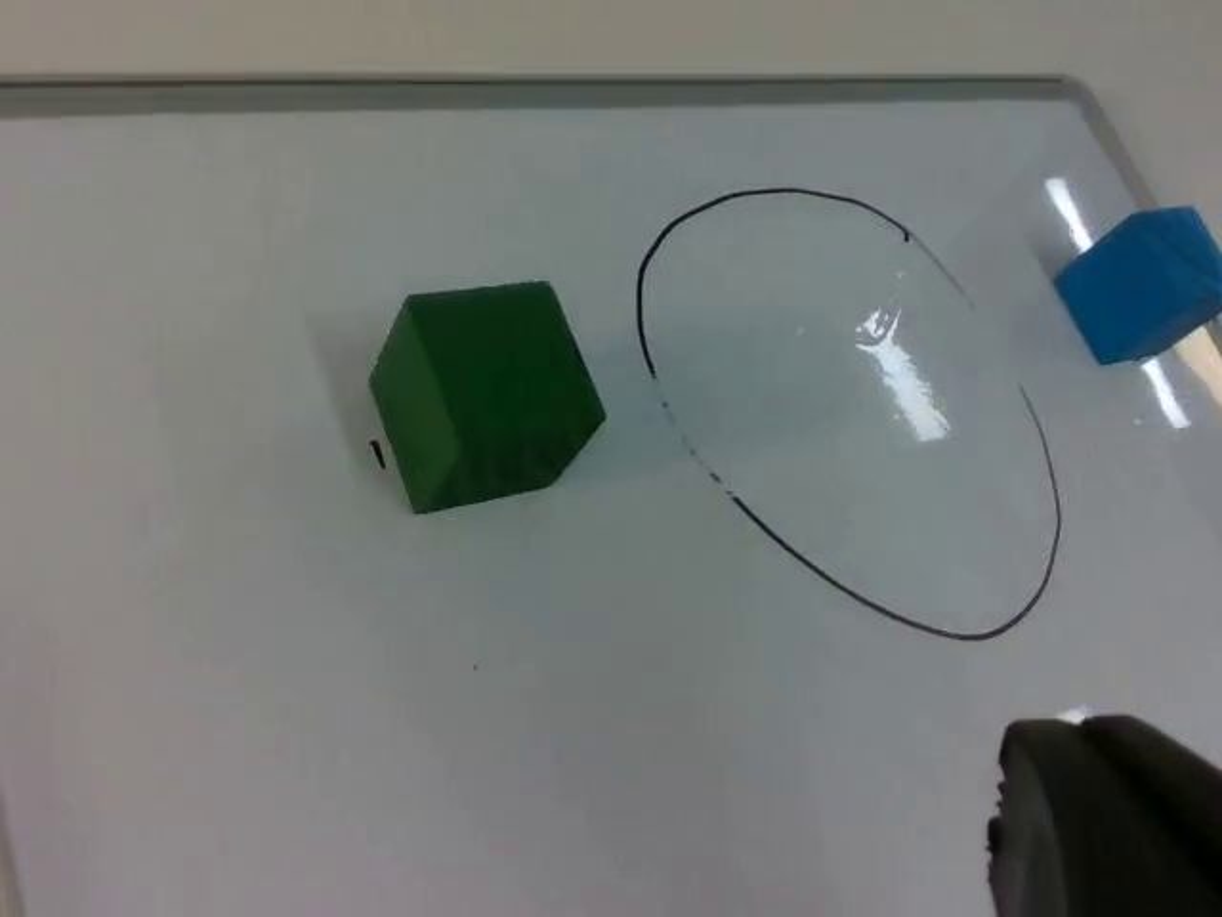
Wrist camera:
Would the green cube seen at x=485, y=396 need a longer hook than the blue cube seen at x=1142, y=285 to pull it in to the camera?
No

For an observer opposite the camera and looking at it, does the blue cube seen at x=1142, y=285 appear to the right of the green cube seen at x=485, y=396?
No

